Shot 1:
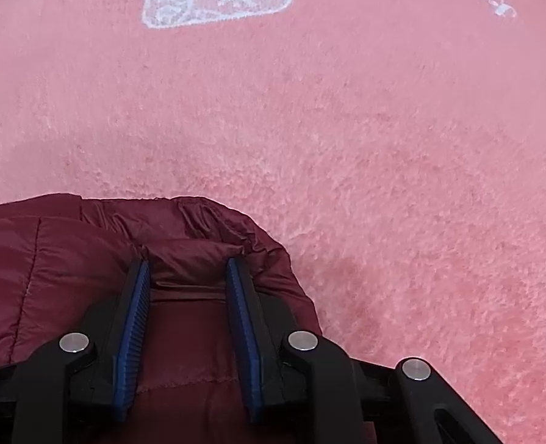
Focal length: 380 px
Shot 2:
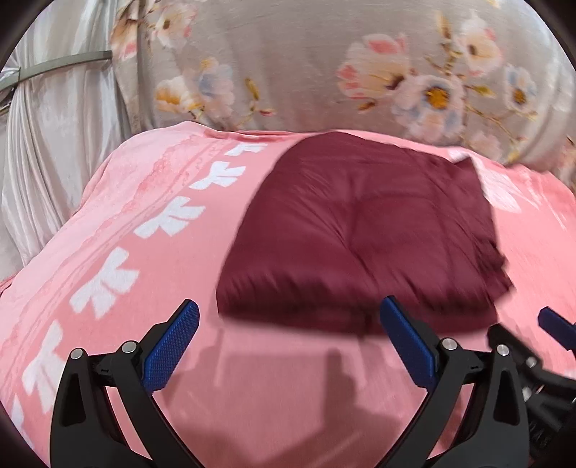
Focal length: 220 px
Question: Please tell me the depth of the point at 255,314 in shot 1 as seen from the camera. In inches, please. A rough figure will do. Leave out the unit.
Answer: 4

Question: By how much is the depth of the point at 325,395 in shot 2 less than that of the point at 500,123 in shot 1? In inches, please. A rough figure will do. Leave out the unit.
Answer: 2

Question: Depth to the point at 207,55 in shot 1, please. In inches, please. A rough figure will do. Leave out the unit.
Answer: 8

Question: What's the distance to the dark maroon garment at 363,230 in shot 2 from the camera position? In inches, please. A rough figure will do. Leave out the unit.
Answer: 6

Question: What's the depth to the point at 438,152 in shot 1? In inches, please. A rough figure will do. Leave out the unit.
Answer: 6

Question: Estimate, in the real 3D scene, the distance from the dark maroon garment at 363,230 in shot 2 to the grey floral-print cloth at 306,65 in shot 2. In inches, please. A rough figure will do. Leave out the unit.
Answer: 18

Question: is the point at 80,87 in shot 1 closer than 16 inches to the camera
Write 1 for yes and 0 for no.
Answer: 1

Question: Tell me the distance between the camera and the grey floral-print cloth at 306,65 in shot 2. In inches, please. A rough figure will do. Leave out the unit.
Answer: 16

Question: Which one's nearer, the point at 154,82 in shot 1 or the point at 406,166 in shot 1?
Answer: point at 406,166 in shot 1

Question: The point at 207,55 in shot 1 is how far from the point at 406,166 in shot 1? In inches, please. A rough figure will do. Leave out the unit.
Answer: 5

